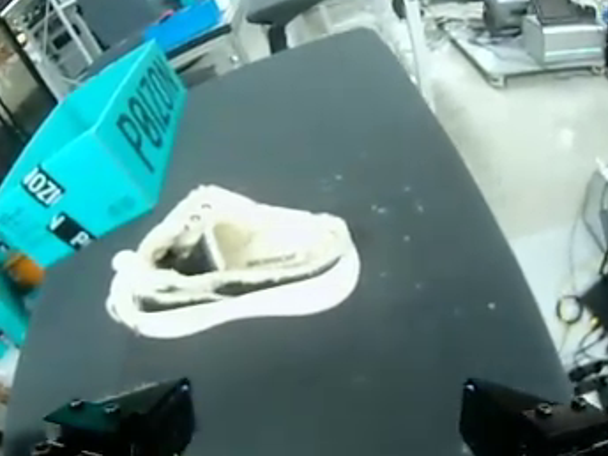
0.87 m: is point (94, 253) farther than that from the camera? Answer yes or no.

No

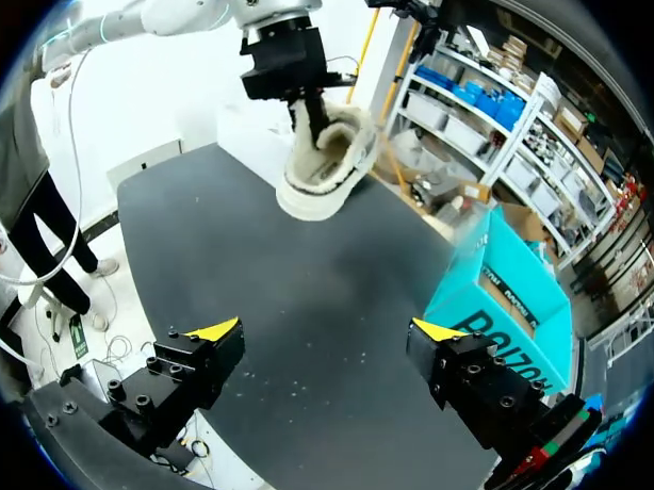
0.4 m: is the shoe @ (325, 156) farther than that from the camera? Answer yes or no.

No

